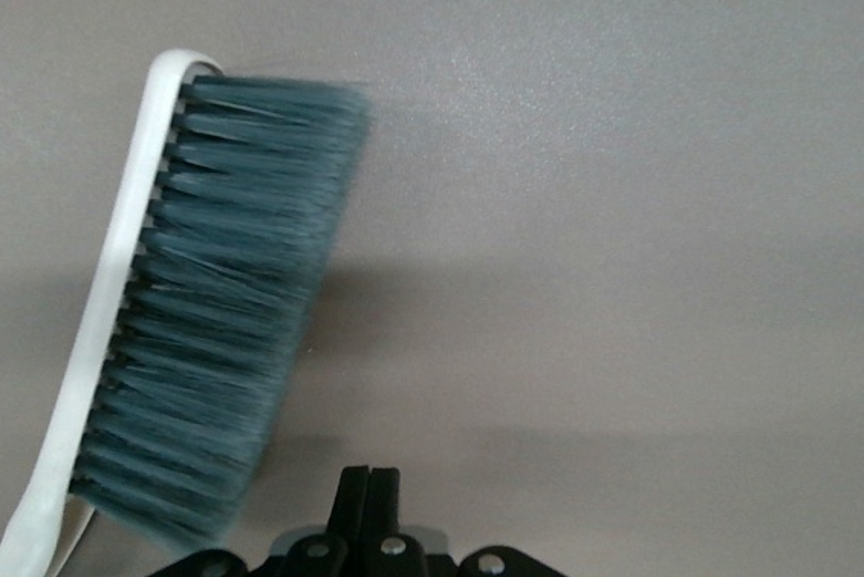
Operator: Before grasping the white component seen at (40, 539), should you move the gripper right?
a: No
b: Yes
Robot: a
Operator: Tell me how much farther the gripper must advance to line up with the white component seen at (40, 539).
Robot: 1.4cm.
